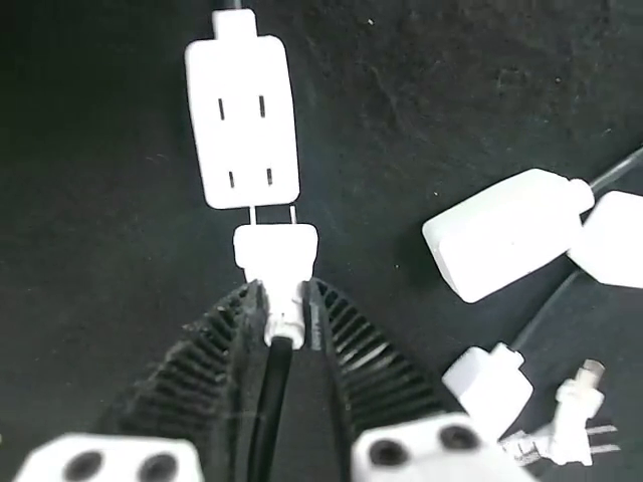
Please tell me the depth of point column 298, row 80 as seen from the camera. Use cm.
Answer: 14.9 cm.
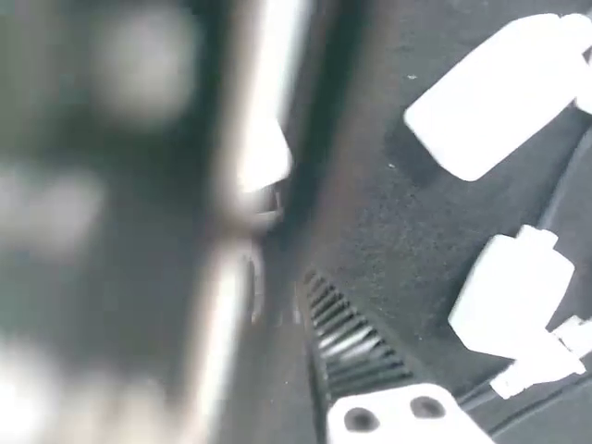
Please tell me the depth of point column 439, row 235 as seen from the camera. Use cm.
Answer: 17.7 cm.
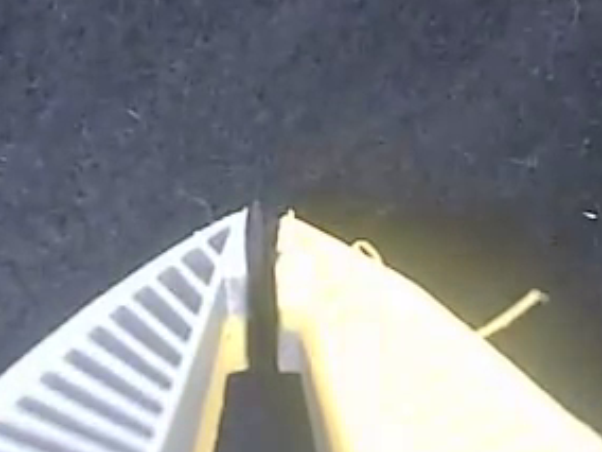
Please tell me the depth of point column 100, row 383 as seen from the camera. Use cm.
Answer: 9.8 cm.
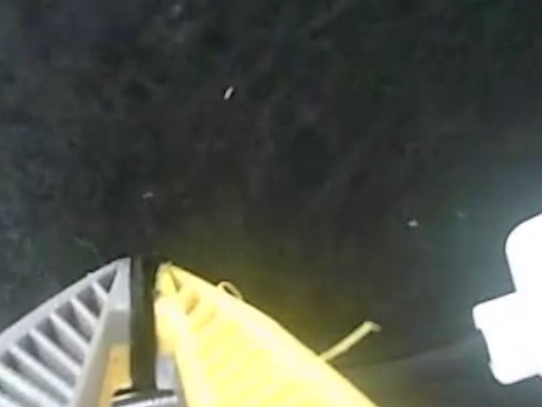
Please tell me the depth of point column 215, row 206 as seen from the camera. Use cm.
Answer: 10.9 cm.
